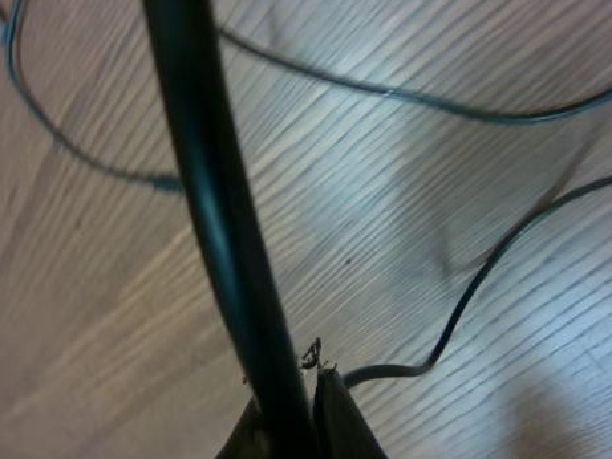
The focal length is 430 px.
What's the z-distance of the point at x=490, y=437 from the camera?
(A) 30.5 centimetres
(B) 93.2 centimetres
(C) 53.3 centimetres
(A)
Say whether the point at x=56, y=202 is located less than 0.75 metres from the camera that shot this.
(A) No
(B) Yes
(B)
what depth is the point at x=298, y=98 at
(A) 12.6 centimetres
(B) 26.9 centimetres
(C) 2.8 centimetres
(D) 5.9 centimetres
(B)
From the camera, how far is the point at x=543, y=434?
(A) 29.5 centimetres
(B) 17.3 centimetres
(A)
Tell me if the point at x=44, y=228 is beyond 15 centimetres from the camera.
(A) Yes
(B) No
(A)
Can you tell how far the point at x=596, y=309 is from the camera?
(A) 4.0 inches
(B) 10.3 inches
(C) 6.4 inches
(B)
